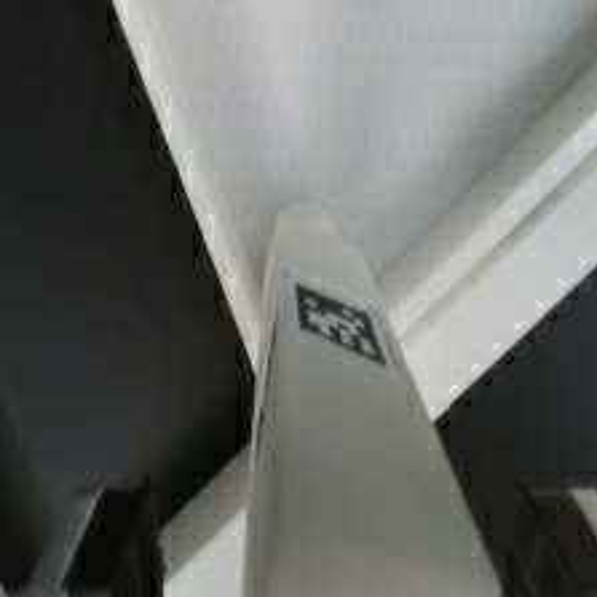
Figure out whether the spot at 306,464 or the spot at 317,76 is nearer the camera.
The spot at 306,464 is nearer the lens.
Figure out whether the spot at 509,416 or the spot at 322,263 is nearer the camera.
The spot at 322,263 is nearer the lens.
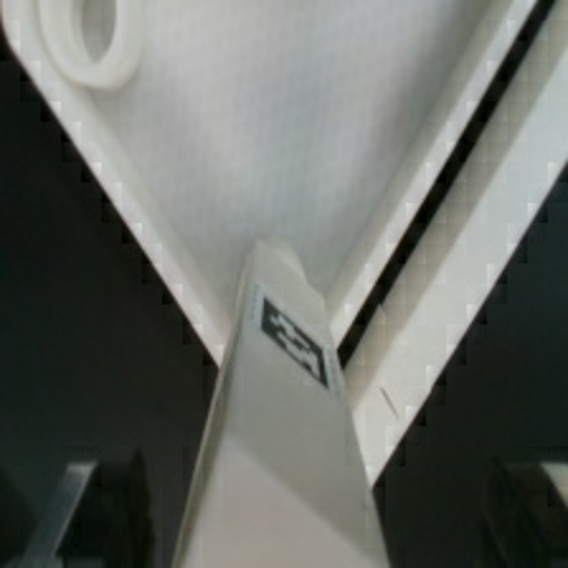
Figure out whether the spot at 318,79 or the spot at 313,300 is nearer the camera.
The spot at 313,300 is nearer the lens.
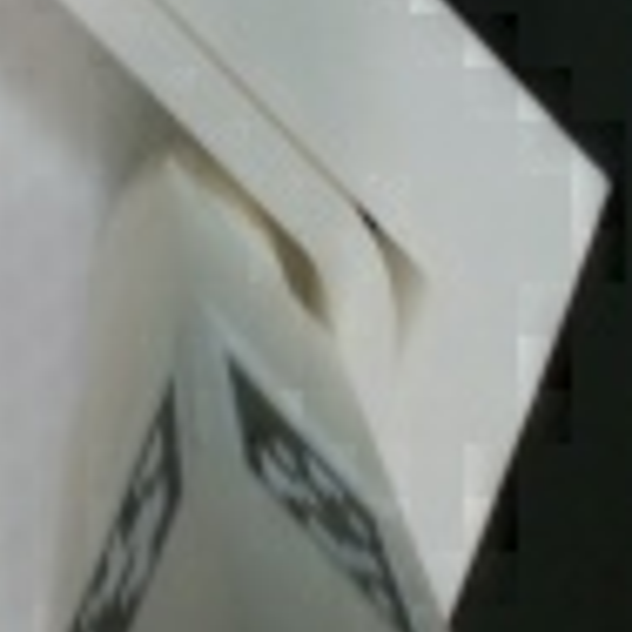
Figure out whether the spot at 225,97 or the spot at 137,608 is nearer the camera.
The spot at 137,608 is nearer the lens.
